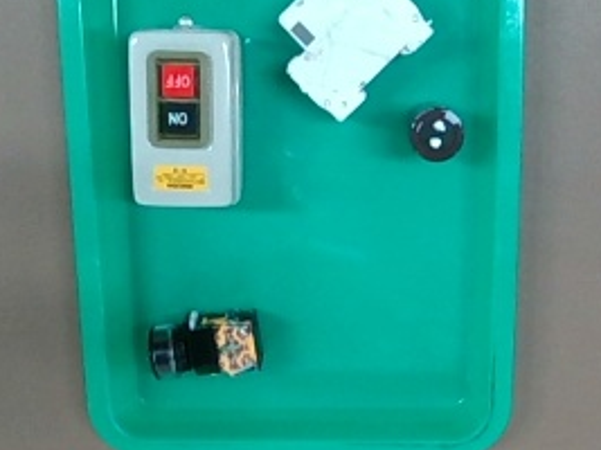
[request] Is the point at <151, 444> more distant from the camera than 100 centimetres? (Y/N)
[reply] N
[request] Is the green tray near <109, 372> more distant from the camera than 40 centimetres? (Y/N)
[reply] Y
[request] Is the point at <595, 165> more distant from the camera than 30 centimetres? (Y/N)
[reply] Y
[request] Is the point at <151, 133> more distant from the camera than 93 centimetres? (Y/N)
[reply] N
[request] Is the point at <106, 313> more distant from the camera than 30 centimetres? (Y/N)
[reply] Y
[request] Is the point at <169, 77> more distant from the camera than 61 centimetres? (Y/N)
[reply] N
